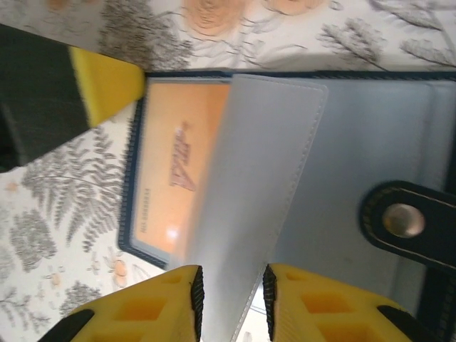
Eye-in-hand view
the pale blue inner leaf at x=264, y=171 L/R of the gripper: right
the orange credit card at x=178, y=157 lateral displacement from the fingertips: left 2.8 cm
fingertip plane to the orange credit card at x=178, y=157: 6.8 cm
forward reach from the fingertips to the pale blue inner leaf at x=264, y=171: 3.8 cm
